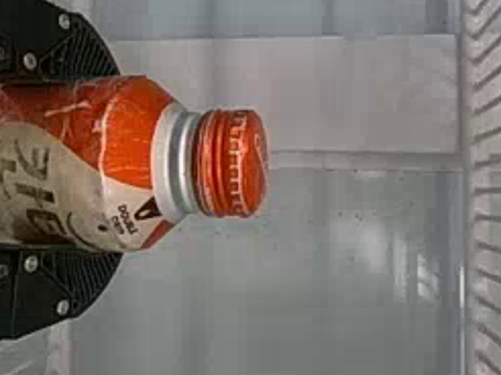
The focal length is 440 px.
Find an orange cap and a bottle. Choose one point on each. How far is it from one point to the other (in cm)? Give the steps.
Orange cap: pixel (231, 155), depth ≈ 12.7 cm
Bottle: pixel (82, 164), depth ≈ 12.7 cm
Offset across the image ≈ 4.3 cm
Depth offset = 12.7 - 12.7 = 0.0 cm
Straight-line distance = sqrt(offset across the image^2 + depth offset^2) = sqrt(4.3^2 + 0.0^2) = 4.3 cm
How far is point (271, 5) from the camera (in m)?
0.347
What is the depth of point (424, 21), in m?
0.329
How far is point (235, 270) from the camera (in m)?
0.325
